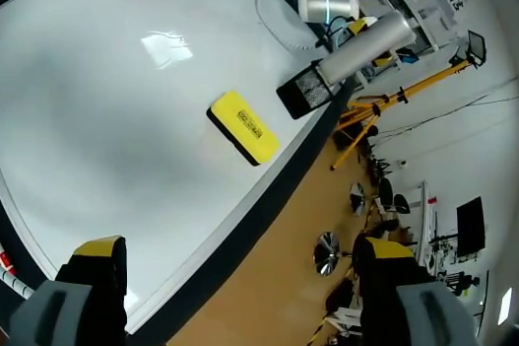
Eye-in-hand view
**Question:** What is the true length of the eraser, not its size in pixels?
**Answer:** 112 mm

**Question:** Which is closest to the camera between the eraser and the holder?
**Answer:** the eraser

